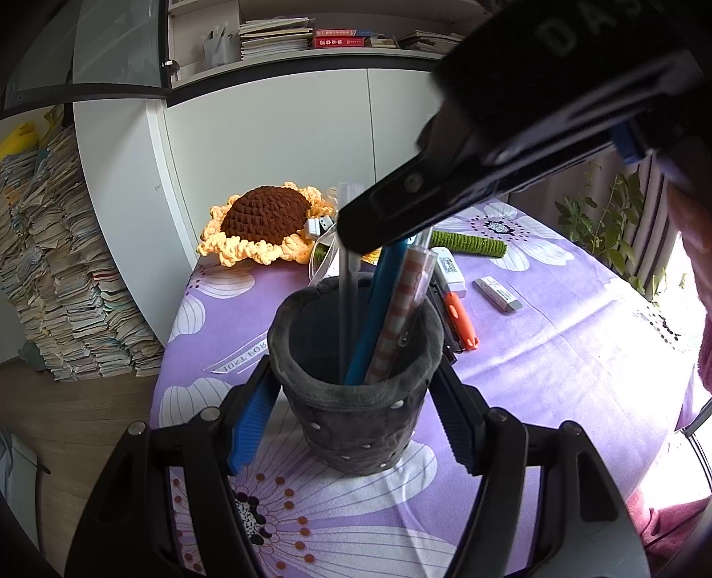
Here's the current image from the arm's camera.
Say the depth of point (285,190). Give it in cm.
Somewhere near 36.0 centimeters.
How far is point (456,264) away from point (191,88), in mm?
Around 715 millimeters, point to point.
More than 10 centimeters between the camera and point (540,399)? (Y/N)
Y
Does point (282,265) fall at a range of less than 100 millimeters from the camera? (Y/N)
N
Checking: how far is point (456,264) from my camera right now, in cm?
It's roughly 31.7 centimeters from the lens.
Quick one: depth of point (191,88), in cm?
I'd say 43.5 centimeters.
